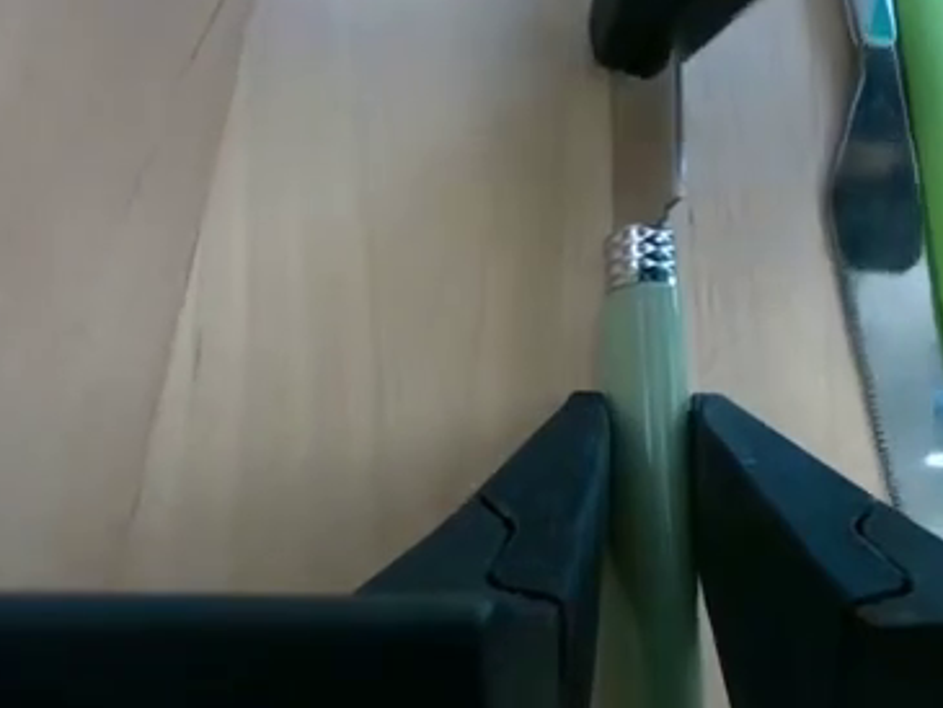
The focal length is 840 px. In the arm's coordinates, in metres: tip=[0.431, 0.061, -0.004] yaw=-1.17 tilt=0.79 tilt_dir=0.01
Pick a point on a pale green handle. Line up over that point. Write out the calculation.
Pale green handle: at (642, 370)
Going straight down, the gripper lands at: (643, 430)
Offset right in the picture ~ -0.006 m
Offset up in the picture ~ 0.005 m
Picture right, in the arm's axes = (cos(yaw), sin(yaw)) = (cos(-1.17), sin(-1.17)) = (0.390, -0.921)
Picture up, in the arm's axes = (-sin(yaw), cos(yaw)) = (0.921, 0.390)
Move = offset right * picture right + offset up * picture up = -0.006 * (0.390, -0.921) + 0.005 * (0.921, 0.390) = (0.002, 0.007) m
New position = tip + move = (0.431, 0.061) + (0.002, 0.007) = (0.433, 0.068) m
Distance to move = sqrt(0.002**2 + 0.007**2) = 0.007 m
Lined up before moving (within 0.02 m)? 0.007 < 0.02, so yes
